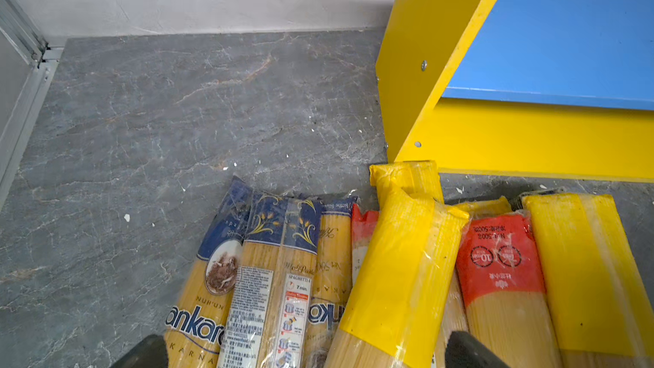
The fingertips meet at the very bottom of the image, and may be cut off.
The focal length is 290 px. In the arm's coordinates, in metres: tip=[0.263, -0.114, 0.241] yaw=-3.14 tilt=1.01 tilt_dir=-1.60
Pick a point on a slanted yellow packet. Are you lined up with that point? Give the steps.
Slanted yellow packet: pixel (398, 296)
Where the gripper would land, going straight down: (292, 365)
Error right in the image ≈ 0.094 m
Error up in the image ≈ 0.050 m
Image right, in the arm's axes = (cos(yaw), sin(yaw)) = (cos(-3.14), sin(-3.14)) = (-1.000, -0.002)
Image up, in the arm's axes = (-sin(yaw), cos(yaw)) = (0.002, -1.000)
Move = error right × image right + error up × image up = 0.094 × (-1.000, -0.002) + 0.050 × (0.002, -1.000) = (-0.094, -0.050) m
New position = tip + move = (0.263, -0.114) + (-0.094, -0.050) = (0.169, -0.164) m
Length of the move = √((-0.094)² + (-0.050)²) = 0.106 m
Lined up (within 0.02 m)? 0.106 ≥ 0.02, so no
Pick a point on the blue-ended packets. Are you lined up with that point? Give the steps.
Blue-ended packets: pixel (253, 276)
Where the gripper would land, going straight down: (292, 365)
Error right in the image ≈ -0.040 m
Error up in the image ≈ 0.071 m
Image right, in the arm's axes = (cos(yaw), sin(yaw)) = (cos(-3.14), sin(-3.14)) = (-1.000, -0.002)
Image up, in the arm's axes = (-sin(yaw), cos(yaw)) = (0.002, -1.000)
Move = error right × image right + error up × image up = -0.040 × (-1.000, -0.002) + 0.071 × (0.002, -1.000) = (0.040, -0.071) m
New position = tip + move = (0.263, -0.114) + (0.040, -0.071) = (0.303, -0.185) m
Length of the move = √(0.040² + (-0.071)²) = 0.081 m
Lined up (within 0.02 m)? 0.081 ≥ 0.02, so no
